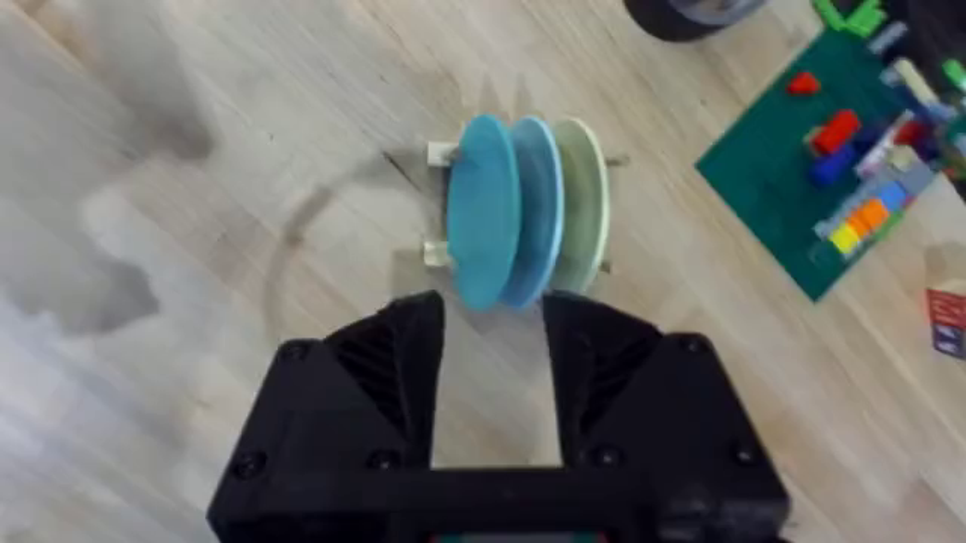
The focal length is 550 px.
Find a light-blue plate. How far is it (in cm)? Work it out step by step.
Position in the image: (535, 144)
Endpoints: (529, 306), (541, 120)
Apparent size = sqrt((541 - 529)**2 + (306 - 120)**2) = 186 px
Physical size ~ 9.8 cm
Distance from the camera = focal length * physical size / apparent size = 550 * 9.8 / 186 = 29.0 cm
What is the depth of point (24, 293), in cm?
34.8
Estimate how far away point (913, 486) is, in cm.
50.4
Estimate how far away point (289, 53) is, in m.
0.35
